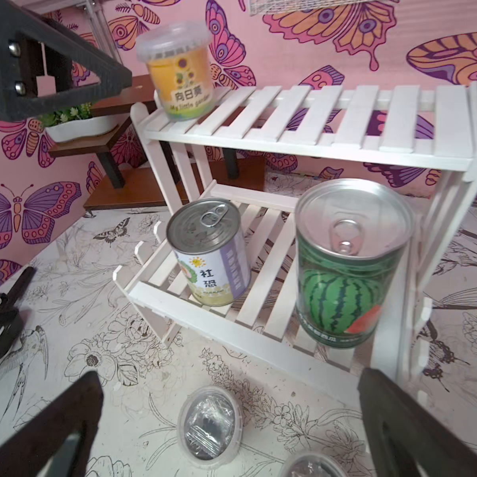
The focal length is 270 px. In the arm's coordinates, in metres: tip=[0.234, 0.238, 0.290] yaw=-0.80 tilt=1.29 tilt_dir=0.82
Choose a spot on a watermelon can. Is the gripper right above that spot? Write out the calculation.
Watermelon can: pixel (348, 264)
Where the gripper would land: below the image
Offset right in the image ≈ 0.065 m
Offset up in the image ≈ 0.076 m
Image right, in the arm's axes = (cos(yaw), sin(yaw)) = (cos(-0.80), sin(-0.80)) = (0.697, -0.717)
Image up, in the arm's axes = (-sin(yaw), cos(yaw)) = (0.717, 0.697)
Move = offset right * image right + offset up * image up = 0.065 * (0.697, -0.717) + 0.076 * (0.717, 0.697) = (0.100, 0.006) m
New position = tip + move = (0.234, 0.238) + (0.100, 0.006) = (0.334, 0.244) m
Length of the move = sqrt(0.100^2 + 0.006^2) = 0.100 m
Lined up (within 0.02 m)? 0.100 >= 0.02, so no
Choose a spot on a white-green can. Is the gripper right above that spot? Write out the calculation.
White-green can: pixel (207, 251)
Where the gripper would land: below the image
Offset right in the image ≈ -0.035 m
Offset up in the image ≈ 0.129 m
Image right, in the arm's axes = (cos(yaw), sin(yaw)) = (cos(-0.80), sin(-0.80)) = (0.697, -0.717)
Image up, in the arm's axes = (-sin(yaw), cos(yaw)) = (0.717, 0.697)
Move = offset right * image right + offset up * image up = -0.035 * (0.697, -0.717) + 0.129 * (0.717, 0.697) = (0.068, 0.115) m
New position = tip + move = (0.234, 0.238) + (0.068, 0.115) = (0.302, 0.353) m
Length of the move = sqrt(0.068^2 + 0.115^2) = 0.134 m
Lined up (within 0.02 m)? 0.134 >= 0.02, so no
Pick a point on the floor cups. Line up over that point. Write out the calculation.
Floor cups: pixel (209, 425)
Where the gripper would land: below the image
Offset right in the image ≈ -0.065 m
Offset up in the image ≈ 0.045 m
Image right, in the arm's axes = (cos(yaw), sin(yaw)) = (cos(-0.80), sin(-0.80)) = (0.697, -0.717)
Image up, in the arm's axes = (-sin(yaw), cos(yaw)) = (0.717, 0.697)
Move = offset right * image right + offset up * image up = -0.065 * (0.697, -0.717) + 0.045 * (0.717, 0.697) = (-0.013, 0.078) m
New position = tip + move = (0.234, 0.238) + (-0.013, 0.078) = (0.221, 0.316) m
Length of the move = sqrt((-0.013)^2 + 0.078^2) = 0.079 m
Lined up before moving (within 0.02 m)? 0.079 >= 0.02, so no
